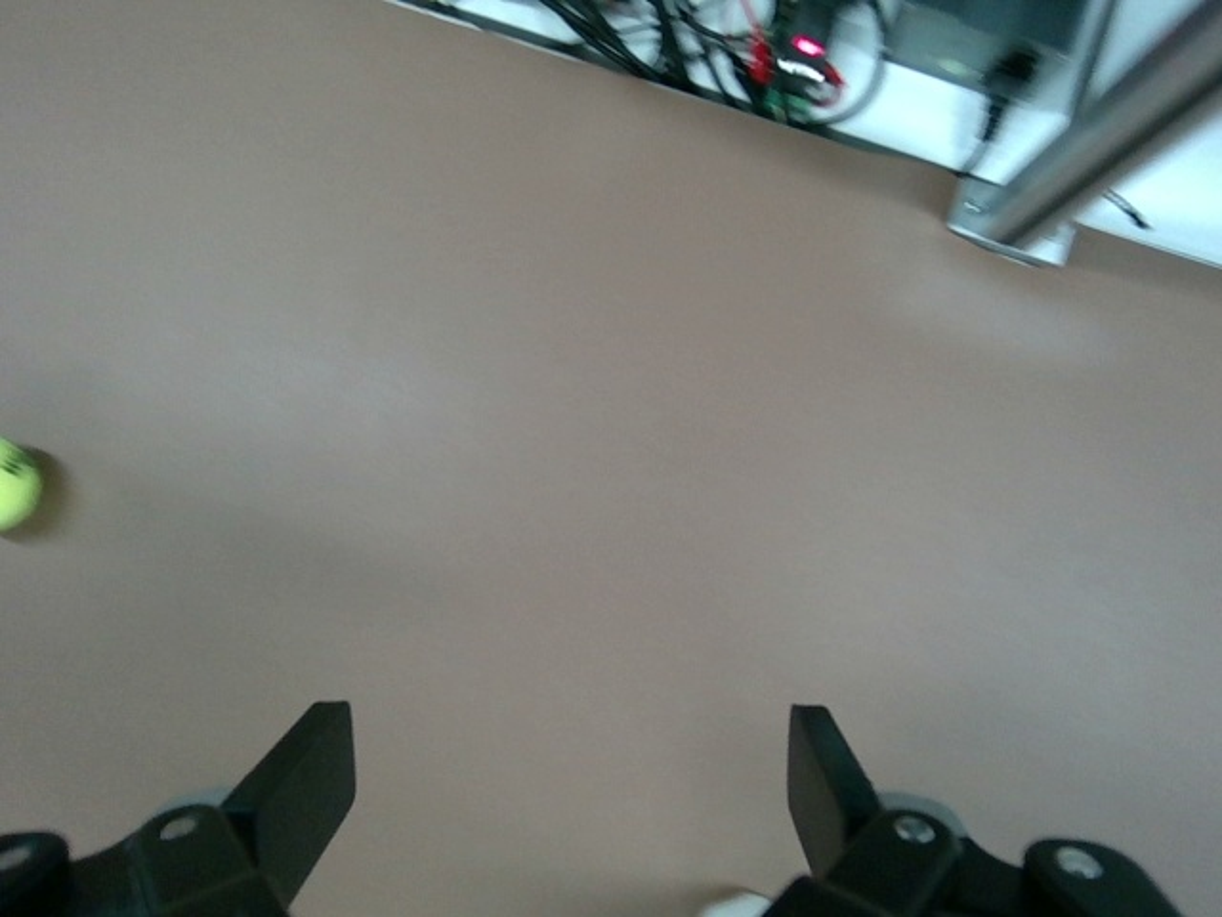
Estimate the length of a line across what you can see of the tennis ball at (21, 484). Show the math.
Physical size ≈ 5.1 cm
Opposite edges: (21, 447), (21, 522)
Size in pixels = 522 − 447 = 75 px
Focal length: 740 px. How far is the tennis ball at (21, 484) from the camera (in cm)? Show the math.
Depth = focal length × physical size / size in pixels = 740 × 5.1 / 75 = 50.3 cm
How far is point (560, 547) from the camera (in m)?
0.52
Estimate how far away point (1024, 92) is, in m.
0.52
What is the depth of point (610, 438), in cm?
52.0
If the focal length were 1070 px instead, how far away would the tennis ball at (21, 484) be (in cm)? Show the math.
Depth = focal length × physical size / size in pixels = 1070 × 5.1 / 75 = 72.8 cm
